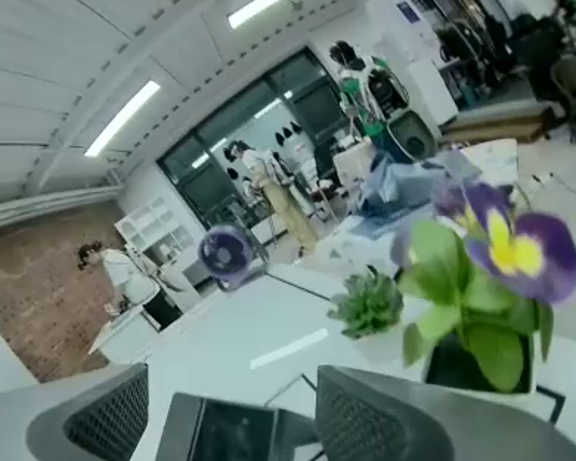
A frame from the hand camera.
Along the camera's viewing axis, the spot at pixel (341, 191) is 327.7 centimetres out.
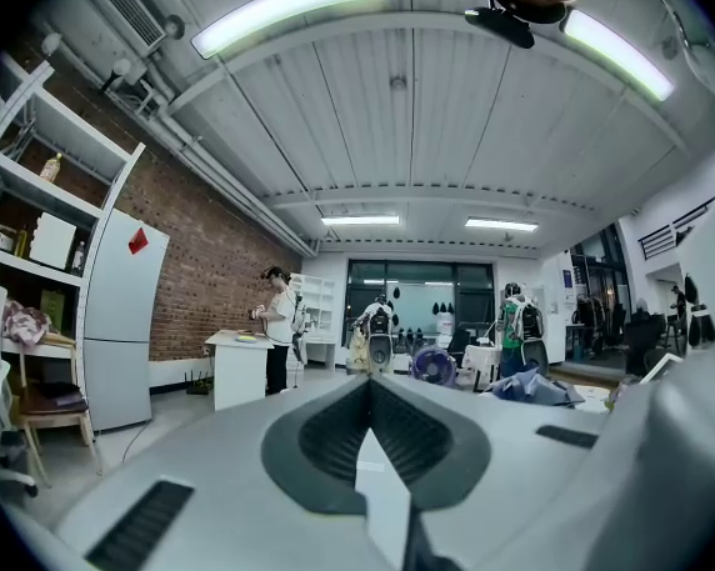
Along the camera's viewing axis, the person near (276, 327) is 191.1 centimetres out.
